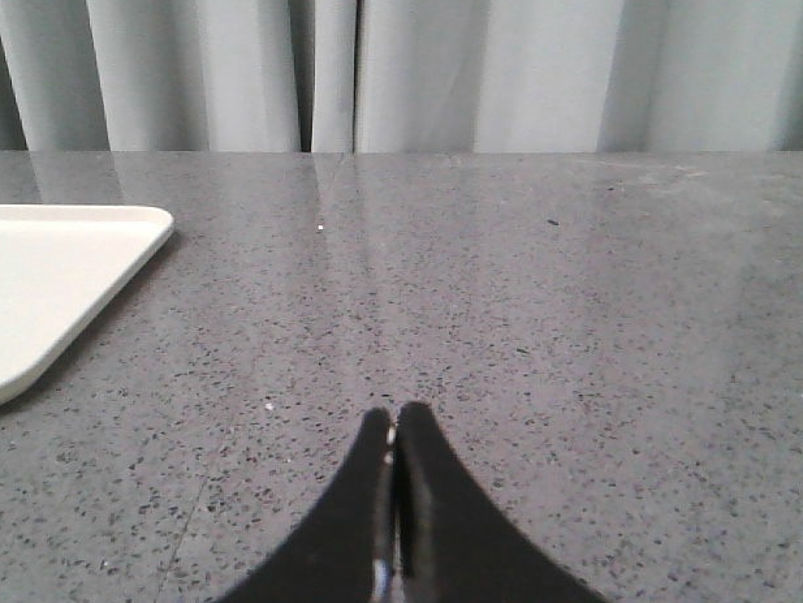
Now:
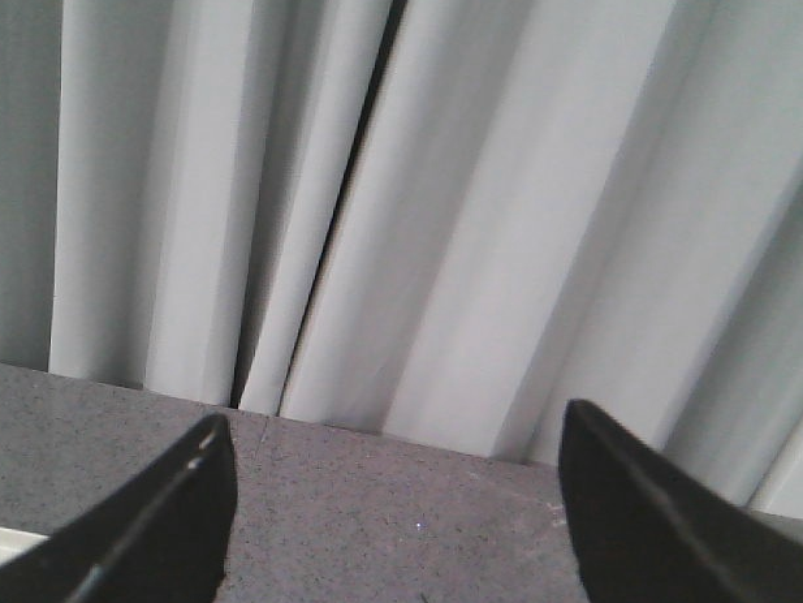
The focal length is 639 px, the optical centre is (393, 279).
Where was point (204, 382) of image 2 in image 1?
[269, 125]
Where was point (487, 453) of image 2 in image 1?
[594, 149]
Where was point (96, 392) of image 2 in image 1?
[162, 155]
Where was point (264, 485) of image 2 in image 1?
[351, 183]
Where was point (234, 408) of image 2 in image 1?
[306, 151]
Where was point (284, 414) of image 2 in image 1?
[360, 151]
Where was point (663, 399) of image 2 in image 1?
[789, 25]
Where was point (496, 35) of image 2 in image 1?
out of view
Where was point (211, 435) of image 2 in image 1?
on the gripper
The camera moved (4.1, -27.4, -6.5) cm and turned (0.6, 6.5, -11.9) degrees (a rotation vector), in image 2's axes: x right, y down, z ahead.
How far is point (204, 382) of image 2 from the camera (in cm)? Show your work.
In image 1: (269, 125)
Lens distortion: small
Corrected for the turn = (269, 125) rotated by (-0.6, -6.5, 11.9) degrees = (228, 98)
Shift in y = 98 − 382 = -284 px
Pixels from centre = 98 − 279 = -181 px
Depth = (focal length × move down − pixels from centre × move ahead) ÷ shift = (639 × (-27.4) − (-181) × (-6.5)) ÷ (-284) = (-17508.6 − 1176.5) ÷ (-284) = -18685.1 ÷ (-284) = 65.8 cm
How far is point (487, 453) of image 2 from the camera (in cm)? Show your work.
In image 1: (594, 149)
Lens distortion: small
Corrected for the turn = (594, 149) rotated by (-0.6, -6.5, 11.9) degrees = (538, 195)
Shift in y = 195 − 453 = -258 px
Pixels from centre = 195 − 279 = -84 px
Depth = (focal length × move down − pixels from centre × move ahead) ÷ shift = (639 × (-27.4) − (-84) × (-6.5)) ÷ (-258) = (-17508.6 − 546) ÷ (-258) = -18054.6 ÷ (-258) = 70.0 cm
